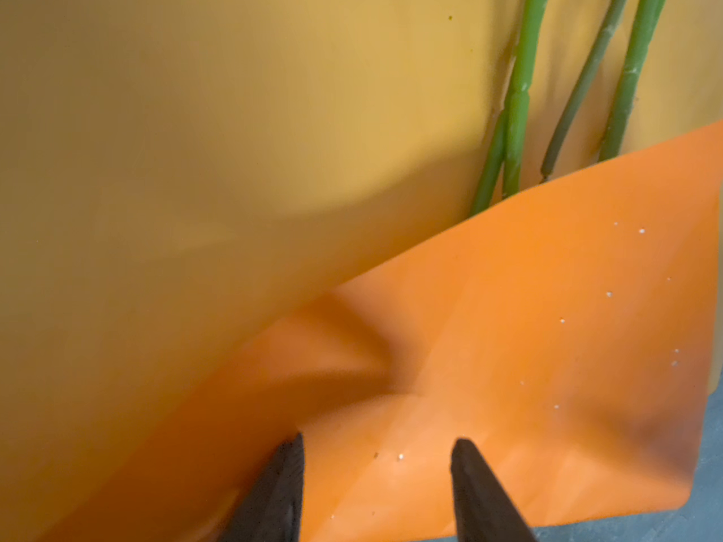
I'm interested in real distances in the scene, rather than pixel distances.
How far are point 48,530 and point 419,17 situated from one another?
0.463 feet

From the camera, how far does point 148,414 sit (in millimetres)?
92

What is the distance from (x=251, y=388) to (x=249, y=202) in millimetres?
43

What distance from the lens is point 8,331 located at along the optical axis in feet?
0.25

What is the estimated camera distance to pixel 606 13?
13.1cm

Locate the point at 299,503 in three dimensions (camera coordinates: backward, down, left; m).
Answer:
(-0.095, 0.052, 0.015)

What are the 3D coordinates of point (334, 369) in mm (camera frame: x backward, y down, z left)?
(-102, 24, 7)

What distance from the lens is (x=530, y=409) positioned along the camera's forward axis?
0.459 feet

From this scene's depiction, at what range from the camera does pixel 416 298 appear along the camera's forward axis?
104 mm

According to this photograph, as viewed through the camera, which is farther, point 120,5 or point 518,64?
point 518,64

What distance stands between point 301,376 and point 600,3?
15.3 centimetres

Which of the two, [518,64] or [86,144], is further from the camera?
[518,64]

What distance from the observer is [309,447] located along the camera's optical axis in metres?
0.11

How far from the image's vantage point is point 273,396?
9.8 cm

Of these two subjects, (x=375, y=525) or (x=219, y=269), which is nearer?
(x=219, y=269)

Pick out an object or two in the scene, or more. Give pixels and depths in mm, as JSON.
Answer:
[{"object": "stems", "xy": [523, 62], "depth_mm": 112}]

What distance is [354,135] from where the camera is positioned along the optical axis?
9.6 cm

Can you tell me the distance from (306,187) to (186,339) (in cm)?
4.4
